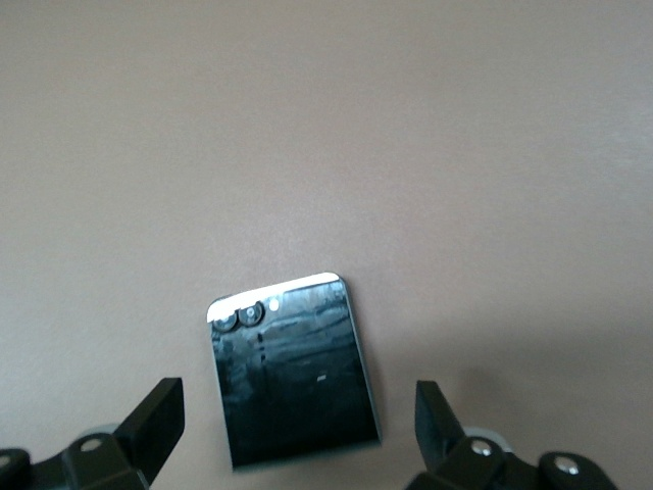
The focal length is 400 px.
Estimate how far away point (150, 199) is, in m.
0.23
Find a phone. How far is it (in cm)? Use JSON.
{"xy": [296, 393], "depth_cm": 19.4}
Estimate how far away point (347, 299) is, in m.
0.20
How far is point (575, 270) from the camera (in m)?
0.19
